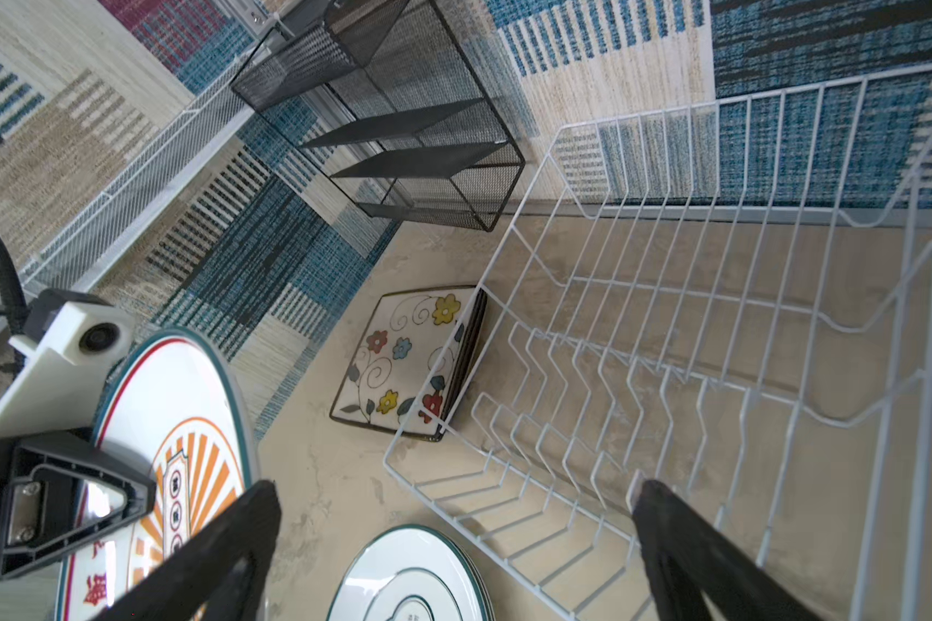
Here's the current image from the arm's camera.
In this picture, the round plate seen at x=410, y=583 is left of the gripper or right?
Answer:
left
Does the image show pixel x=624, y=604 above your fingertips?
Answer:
no
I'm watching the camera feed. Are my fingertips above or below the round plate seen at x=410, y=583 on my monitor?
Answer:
above
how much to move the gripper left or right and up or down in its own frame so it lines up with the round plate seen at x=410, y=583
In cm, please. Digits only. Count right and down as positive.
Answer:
[-5.3, 34.8]
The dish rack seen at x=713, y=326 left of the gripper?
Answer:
no
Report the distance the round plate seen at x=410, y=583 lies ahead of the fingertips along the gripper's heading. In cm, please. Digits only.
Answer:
16.4
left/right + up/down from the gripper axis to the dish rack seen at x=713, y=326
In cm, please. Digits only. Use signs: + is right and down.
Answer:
[26.0, 10.7]
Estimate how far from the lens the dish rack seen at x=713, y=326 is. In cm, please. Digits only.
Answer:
37.9
